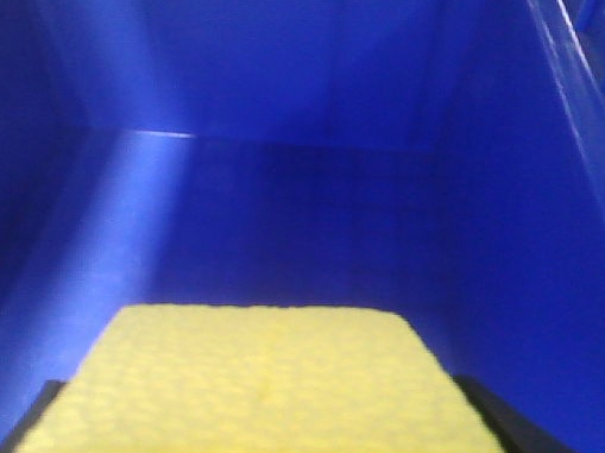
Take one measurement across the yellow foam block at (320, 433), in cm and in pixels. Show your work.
True span ≈ 6.0 cm
Opposite edges: (26, 433), (495, 433)
Span in the image = 495 - 26 = 469 px
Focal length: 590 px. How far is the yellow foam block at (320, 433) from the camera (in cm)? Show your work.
Distance from the camera = focal length · true span / span in the image = 590 · 6.0 / 469 = 7.5 cm
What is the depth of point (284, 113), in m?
0.468
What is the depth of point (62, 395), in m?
0.084
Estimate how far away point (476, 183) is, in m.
0.366
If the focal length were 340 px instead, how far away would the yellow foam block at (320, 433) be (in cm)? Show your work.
Distance from the camera = focal length · true span / span in the image = 340 · 6.0 / 469 = 4.3 cm
